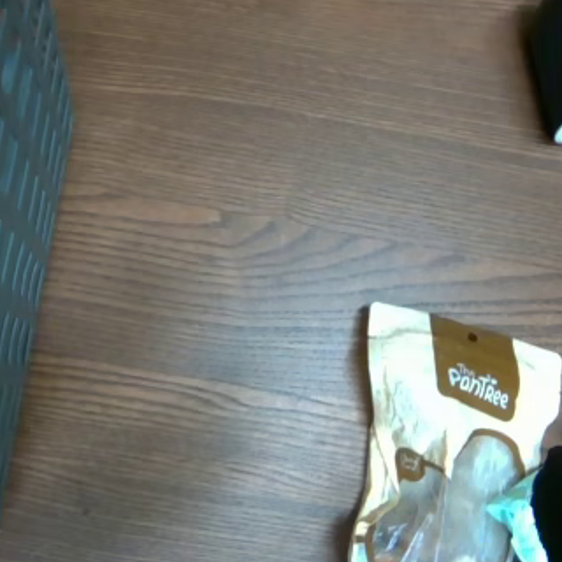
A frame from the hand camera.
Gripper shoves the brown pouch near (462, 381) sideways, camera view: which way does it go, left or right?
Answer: Right.
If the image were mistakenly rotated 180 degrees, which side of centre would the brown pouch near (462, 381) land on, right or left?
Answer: Left.
